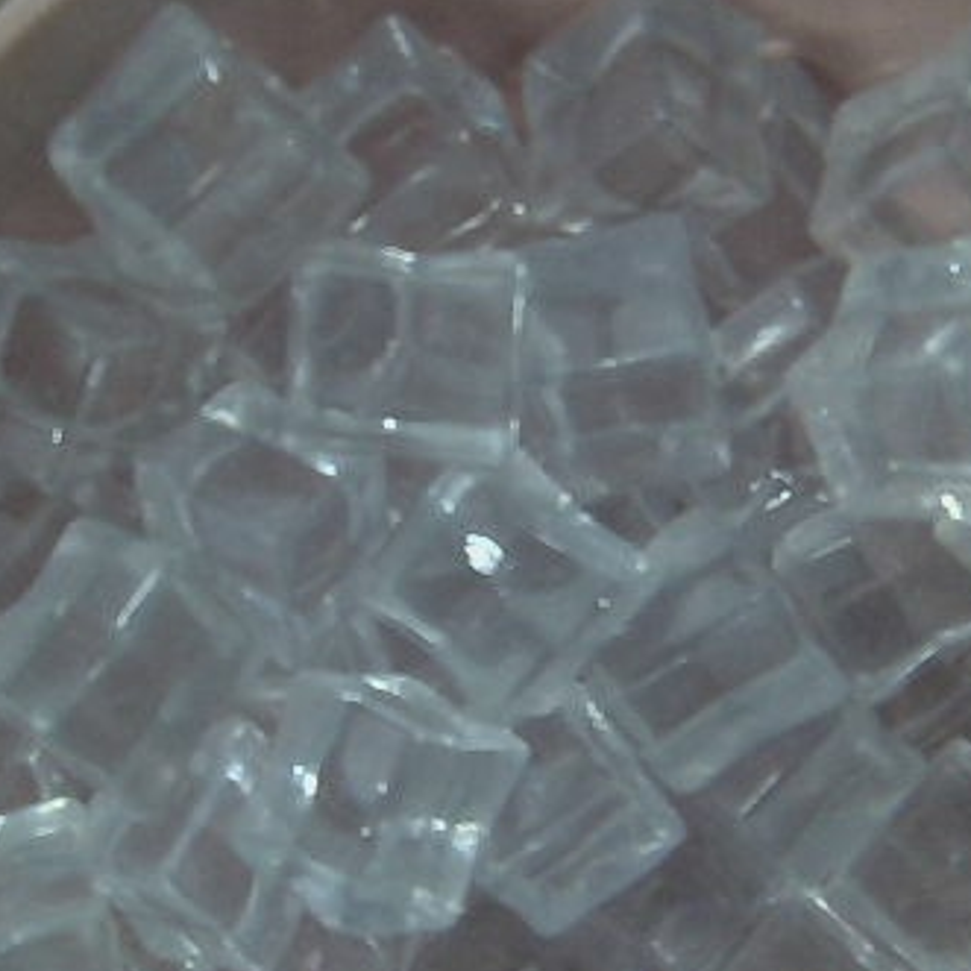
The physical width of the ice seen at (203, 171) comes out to 3 cm.
